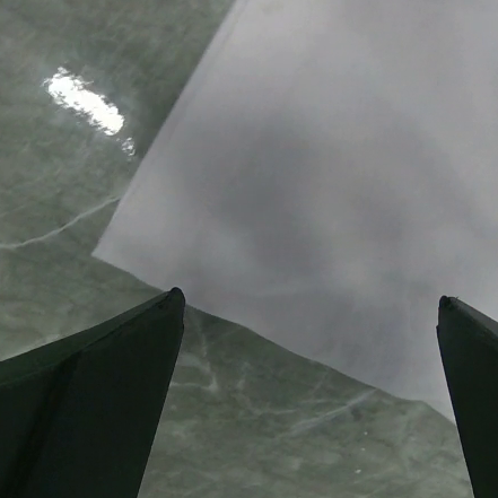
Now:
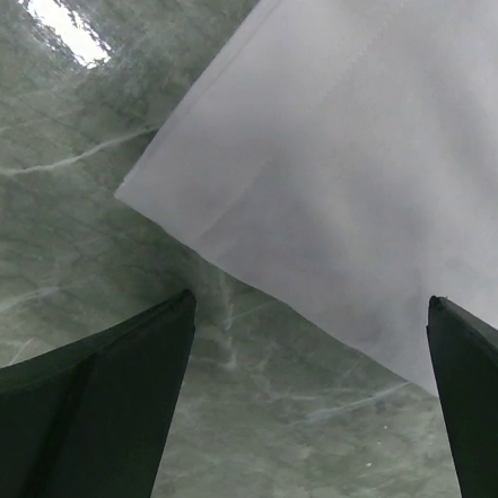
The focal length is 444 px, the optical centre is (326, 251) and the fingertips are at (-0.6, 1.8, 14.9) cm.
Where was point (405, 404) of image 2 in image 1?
[379, 410]
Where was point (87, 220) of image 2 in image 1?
[75, 277]
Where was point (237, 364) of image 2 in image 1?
[218, 385]
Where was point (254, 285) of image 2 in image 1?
[220, 315]
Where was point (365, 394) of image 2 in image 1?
[339, 403]
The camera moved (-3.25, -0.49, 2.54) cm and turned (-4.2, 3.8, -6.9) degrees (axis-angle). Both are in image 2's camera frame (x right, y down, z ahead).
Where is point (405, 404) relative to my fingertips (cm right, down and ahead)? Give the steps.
In image 1: (379, 410)
Lens distortion: small
Without the rotation = (379, 410) rotated by (4.2, -3.8, 6.9) degrees = (332, 377)
Disparity in x = 332 - 405 = -73 px
Pixels from centre = 332 - 326 = 6 px
Depth = (focal length · move right - pixels from centre · move ahead) / disparity = (444 · (-3.25) - 6 · 2.54) / (-73) = (-1443 - 15.24) / (-73) = -1458.24 / (-73) = 20.0 cm
Right of the camera = (x - centre x) · depth / focal length = (405 - 326) · 20.0 / 444 = 3.6 cm
Down from the camera = (y - centre y) · depth / focal length = (404 - 251) · 20.0 / 444 = 6.9 cm
From the fingertips = (right, down, depth) - fingertips = (3.6, 6.9, 20.0) - (-0.6, 1.8, 14.9) = (4.2, 5.1, 5.1) cm
Is that point where the fingertips would close? no
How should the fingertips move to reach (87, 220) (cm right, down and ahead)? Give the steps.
In image 1: (75, 277)
Lens distortion: small
Without the rotation = (75, 277) rotated by (4.2, -3.8, 6.9) degrees = (35, 211)
Disparity in x = 35 - 87 = -52 px
Pixels from centre = 35 - 326 = -291 px
Depth = (focal length · move right - pixels from centre · move ahead) / disparity = (444 · (-3.25) - (-291) · 2.54) / (-52) = (-1443 - (-739.14)) / (-52) = -703.86 / (-52) = 13.5 cm
Right of the camera = (x - centre x) · depth / focal length = (87 - 326) · 13.5 / 444 = -7.3 cm
Down from the camera = (y - centre y) · depth / focal length = (220 - 251) · 13.5 / 444 = -0.9 cm
From the fingertips = (right, down, depth) - fingertips = (-7.3, -0.9, 13.5) - (-0.6, 1.8, 14.9) = (-6.7, -2.7, -1.4) cm
Is that point where the fingertips would close? no
